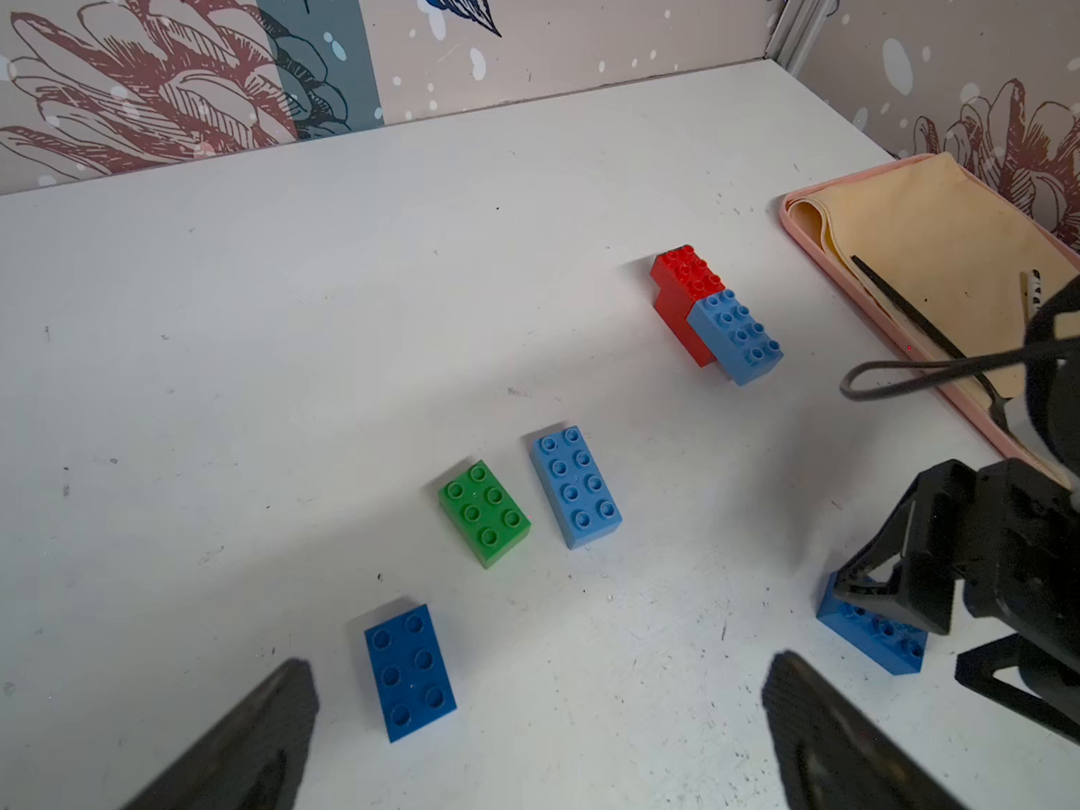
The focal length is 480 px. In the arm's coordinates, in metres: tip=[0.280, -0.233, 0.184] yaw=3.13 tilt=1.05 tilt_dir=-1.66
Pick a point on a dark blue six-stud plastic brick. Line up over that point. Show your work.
Dark blue six-stud plastic brick: pixel (408, 672)
Going straight down, the gripper lands at: (491, 713)
Gap right in the picture ≈ -0.041 m
Gap up in the picture ≈ 0.015 m
Picture right, in the arm's axes = (cos(yaw), sin(yaw)) = (cos(3.13), sin(3.13)) = (-1.000, 0.012)
Picture up, in the arm's axes = (-sin(yaw), cos(yaw)) = (-0.012, -1.000)
Move = gap right × picture right + gap up × picture up = -0.041 × (-1.000, 0.012) + 0.015 × (-0.012, -1.000) = (0.041, -0.015) m
Target = tip + move = (0.280, -0.233) + (0.041, -0.015) = (0.321, -0.248) m
Length of the move = √(0.041² + (-0.015)²) = 0.044 m
Lined up already (within 0.02 m)? 0.044 ≥ 0.02, so no
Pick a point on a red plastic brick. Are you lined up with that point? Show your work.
Red plastic brick: pixel (686, 272)
Going straight down, the gripper lands at: (491, 713)
Gap right in the picture ≈ 0.131 m
Gap up in the picture ≈ 0.260 m
Picture right, in the arm's axes = (cos(yaw), sin(yaw)) = (cos(3.13), sin(3.13)) = (-1.000, 0.012)
Picture up, in the arm's axes = (-sin(yaw), cos(yaw)) = (-0.012, -1.000)
Move = gap right × picture right + gap up × picture up = 0.131 × (-1.000, 0.012) + 0.260 × (-0.012, -1.000) = (-0.134, -0.258) m
Target = tip + move = (0.280, -0.233) + (-0.134, -0.258) = (0.146, -0.491) m
Length of the move = √((-0.134)² + (-0.258)²) = 0.291 m
Lined up (within 0.02 m)? 0.291 ≥ 0.02, so no
